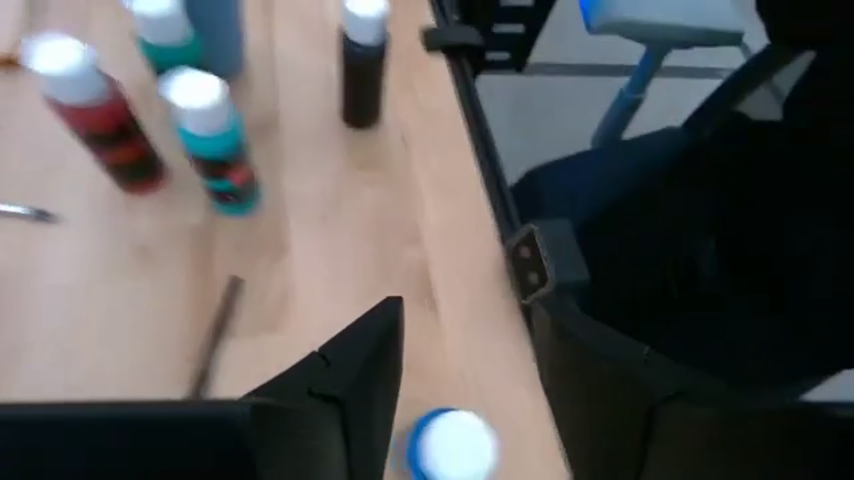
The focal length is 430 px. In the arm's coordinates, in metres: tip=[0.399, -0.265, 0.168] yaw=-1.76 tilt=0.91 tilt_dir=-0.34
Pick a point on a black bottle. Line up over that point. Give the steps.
Black bottle: pixel (368, 51)
Going straight down, the gripper lands at: (392, 424)
Gap right in the image ≈ -0.037 m
Gap up in the image ≈ 0.212 m
Image right, in the arm's axes = (cos(yaw), sin(yaw)) = (cos(-1.76), sin(-1.76)) = (-0.188, -0.982)
Image up, in the arm's axes = (-sin(yaw), cos(yaw)) = (0.982, -0.188)
Move = gap right × image right + gap up × image up = -0.037 × (-0.188, -0.982) + 0.212 × (0.982, -0.188) = (0.215, -0.004) m
Target = tip + move = (0.399, -0.265) + (0.215, -0.004) = (0.614, -0.269) m
Length of the move = √(0.215² + (-0.004)²) = 0.215 m
Lined up already (within 0.02 m)? 0.215 ≥ 0.02, so no
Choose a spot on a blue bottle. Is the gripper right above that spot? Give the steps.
Blue bottle: pixel (194, 91)
Going straight down, the gripper lands at: (392, 424)
Gap right in the image ≈ -0.118 m
Gap up in the image ≈ 0.133 m
Image right, in the arm's axes = (cos(yaw), sin(yaw)) = (cos(-1.76), sin(-1.76)) = (-0.188, -0.982)
Image up, in the arm's axes = (-sin(yaw), cos(yaw)) = (0.982, -0.188)
Move = gap right × image right + gap up × image up = -0.118 × (-0.188, -0.982) + 0.133 × (0.982, -0.188) = (0.153, 0.091) m
Target = tip + move = (0.399, -0.265) + (0.153, 0.091) = (0.552, -0.174) m
Length of the move = √(0.153² + 0.091²) = 0.178 m
Lined up (within 0.02 m)? 0.178 ≥ 0.02, so no
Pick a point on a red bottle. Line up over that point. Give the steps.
Red bottle: pixel (84, 95)
Going straight down, the gripper lands at: (392, 424)
Gap right in the image ≈ -0.175 m
Gap up in the image ≈ 0.137 m
Image right, in the arm's axes = (cos(yaw), sin(yaw)) = (cos(-1.76), sin(-1.76)) = (-0.188, -0.982)
Image up, in the arm's axes = (-sin(yaw), cos(yaw)) = (0.982, -0.188)
Move = gap right × image right + gap up × image up = -0.175 × (-0.188, -0.982) + 0.137 × (0.982, -0.188) = (0.167, 0.146) m
Target = tip + move = (0.399, -0.265) + (0.167, 0.146) = (0.566, -0.119) m
Length of the move = √(0.167² + 0.146²) = 0.222 m
Lined up already (within 0.02 m)? 0.222 ≥ 0.02, so no
